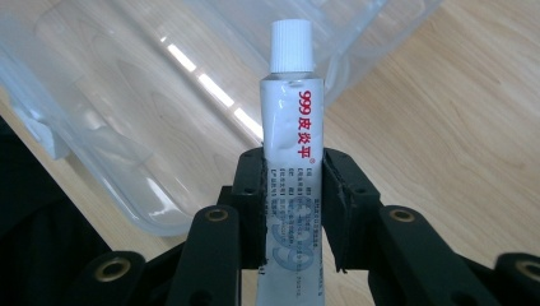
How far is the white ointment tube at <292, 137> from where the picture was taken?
3.7 inches.

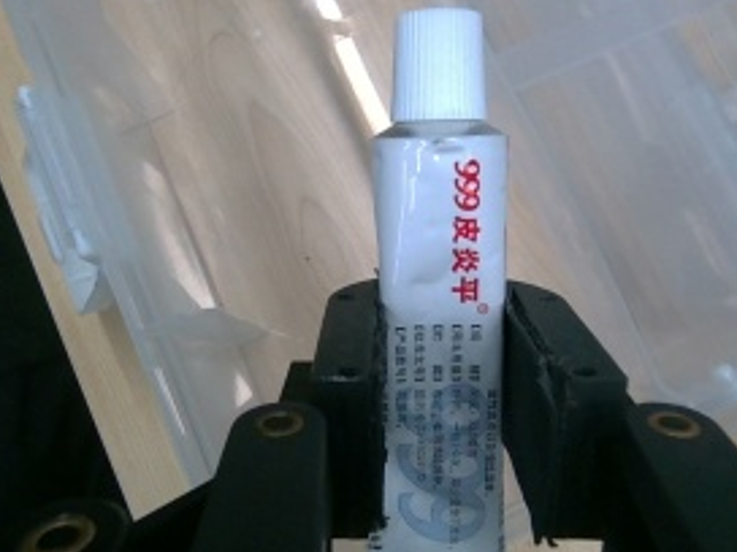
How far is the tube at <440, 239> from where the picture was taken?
3.7 inches.

